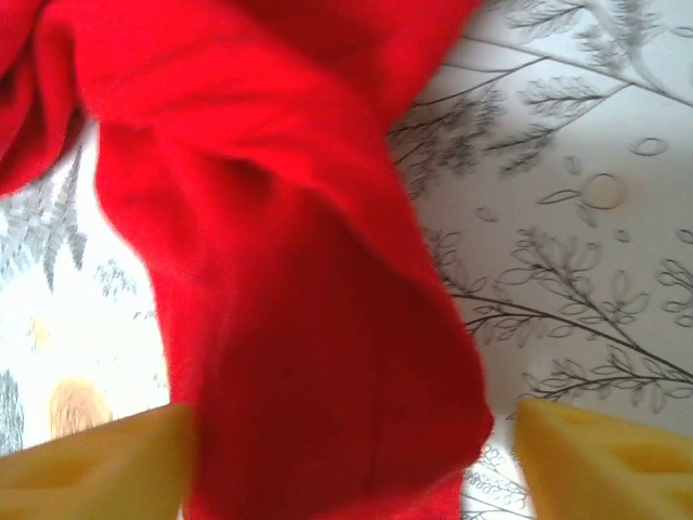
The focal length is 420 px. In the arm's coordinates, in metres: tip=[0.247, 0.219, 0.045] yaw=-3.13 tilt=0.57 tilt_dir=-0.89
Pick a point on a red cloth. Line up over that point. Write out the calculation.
Red cloth: at (321, 354)
Spot straight below the gripper: (355, 420)
Error right in the picture ≈ -0.004 m
Error up in the picture ≈ 0.015 m
Picture right, in the arm's axes = (cos(yaw), sin(yaw)) = (cos(-3.13), sin(-3.13)) = (-1.000, -0.012)
Picture up, in the arm's axes = (-sin(yaw), cos(yaw)) = (0.012, -1.000)
Move = error right × picture right + error up × picture up = -0.004 × (-1.000, -0.012) + 0.015 × (0.012, -1.000) = (0.004, -0.015) m
Goal = tip + move = (0.247, 0.219) + (0.004, -0.015) = (0.251, 0.204) m
Length of the move = √(0.004² + (-0.015)²) = 0.016 m
Already lined up (within 0.02 m)? 0.016 < 0.02, so yes
